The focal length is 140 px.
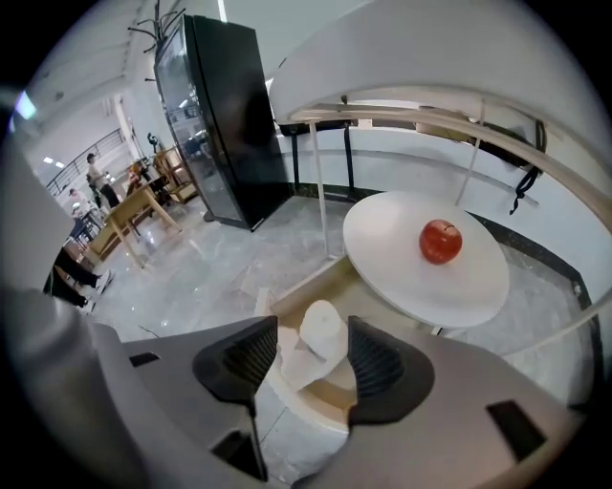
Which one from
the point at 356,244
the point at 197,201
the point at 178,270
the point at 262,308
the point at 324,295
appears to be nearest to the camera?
the point at 262,308

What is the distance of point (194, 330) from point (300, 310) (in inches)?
17.39

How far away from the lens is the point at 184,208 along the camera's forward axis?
1459 mm

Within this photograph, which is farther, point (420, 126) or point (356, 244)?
point (420, 126)

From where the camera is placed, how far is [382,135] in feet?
1.624

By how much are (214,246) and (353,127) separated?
95.3cm

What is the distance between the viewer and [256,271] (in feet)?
1.890

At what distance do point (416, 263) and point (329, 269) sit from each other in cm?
18.8

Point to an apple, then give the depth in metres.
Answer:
(441,241), 0.207 metres

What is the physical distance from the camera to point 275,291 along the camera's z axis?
0.495m

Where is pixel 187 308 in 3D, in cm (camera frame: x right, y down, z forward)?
(-50.4, 27.6, 47.6)

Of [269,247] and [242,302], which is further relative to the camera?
[269,247]

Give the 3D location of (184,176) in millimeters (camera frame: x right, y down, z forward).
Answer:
(-1863, -1017, 1673)

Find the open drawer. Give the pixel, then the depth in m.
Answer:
(304, 282), 0.304 m

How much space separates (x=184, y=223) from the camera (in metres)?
1.105

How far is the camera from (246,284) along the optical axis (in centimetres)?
53.7

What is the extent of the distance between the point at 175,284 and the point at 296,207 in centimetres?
82.4

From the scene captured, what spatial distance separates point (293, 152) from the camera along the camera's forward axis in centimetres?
66.7

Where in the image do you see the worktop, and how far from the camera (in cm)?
[403, 278], 24.1 cm

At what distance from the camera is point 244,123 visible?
1.753 ft
